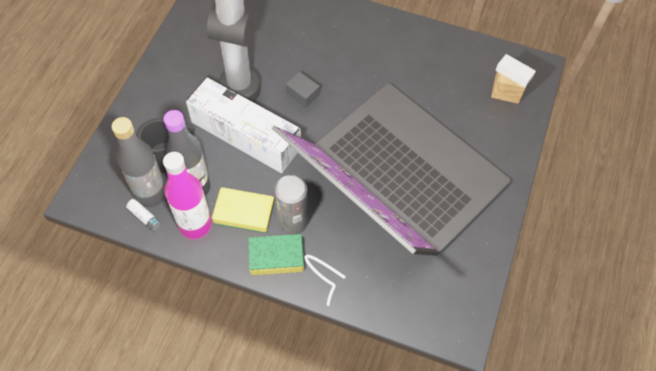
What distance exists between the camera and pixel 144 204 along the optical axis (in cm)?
131.2

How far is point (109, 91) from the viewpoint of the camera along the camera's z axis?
2.351 m

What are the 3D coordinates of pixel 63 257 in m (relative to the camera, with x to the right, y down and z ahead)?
(-0.765, 0.209, 2.073)

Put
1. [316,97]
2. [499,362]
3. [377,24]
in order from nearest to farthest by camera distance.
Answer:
1. [316,97]
2. [377,24]
3. [499,362]

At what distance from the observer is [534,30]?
2.509 m

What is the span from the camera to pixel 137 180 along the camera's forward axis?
122.9 centimetres

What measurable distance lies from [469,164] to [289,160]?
0.343 metres

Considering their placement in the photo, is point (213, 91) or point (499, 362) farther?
point (499, 362)

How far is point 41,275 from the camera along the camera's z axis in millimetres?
2046

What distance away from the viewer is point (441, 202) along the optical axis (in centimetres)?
132.4

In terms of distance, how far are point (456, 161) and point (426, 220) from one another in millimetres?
142

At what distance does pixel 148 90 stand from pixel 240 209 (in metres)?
0.345

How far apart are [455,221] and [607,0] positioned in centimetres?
105.9

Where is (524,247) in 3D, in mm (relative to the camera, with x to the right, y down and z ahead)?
(580, 184, 2118)

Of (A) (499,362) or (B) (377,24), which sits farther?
(A) (499,362)

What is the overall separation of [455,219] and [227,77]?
1.684 feet

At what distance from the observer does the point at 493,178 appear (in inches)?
53.18

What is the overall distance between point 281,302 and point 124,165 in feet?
1.166

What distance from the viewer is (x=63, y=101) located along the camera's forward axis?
2.328 meters

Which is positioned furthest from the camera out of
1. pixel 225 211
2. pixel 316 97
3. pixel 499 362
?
pixel 499 362

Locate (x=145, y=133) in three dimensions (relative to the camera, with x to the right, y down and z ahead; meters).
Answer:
(-0.338, -0.096, 1.322)

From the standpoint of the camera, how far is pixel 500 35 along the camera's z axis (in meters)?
2.496

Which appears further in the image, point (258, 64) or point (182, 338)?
point (182, 338)
